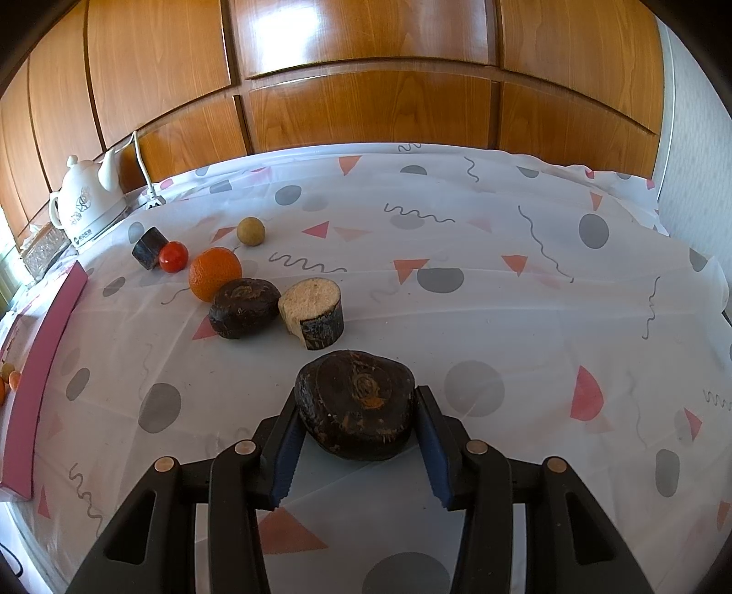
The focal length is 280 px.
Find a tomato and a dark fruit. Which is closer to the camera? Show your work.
Tomato: pixel (174, 254), depth ≈ 20.2 cm
Dark fruit: pixel (354, 399), depth ≈ 10.0 cm
Compare the depths: 10.0 < 20.2
Closer to the camera: dark fruit
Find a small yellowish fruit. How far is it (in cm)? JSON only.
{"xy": [250, 231], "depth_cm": 22.0}
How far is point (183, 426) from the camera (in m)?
0.114
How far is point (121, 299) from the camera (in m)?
0.192
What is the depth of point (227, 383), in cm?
13.3
